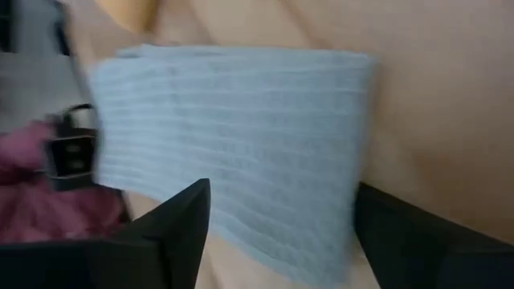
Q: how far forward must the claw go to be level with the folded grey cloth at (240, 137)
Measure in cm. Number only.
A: 3.0
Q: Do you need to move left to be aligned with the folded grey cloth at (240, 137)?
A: Yes.
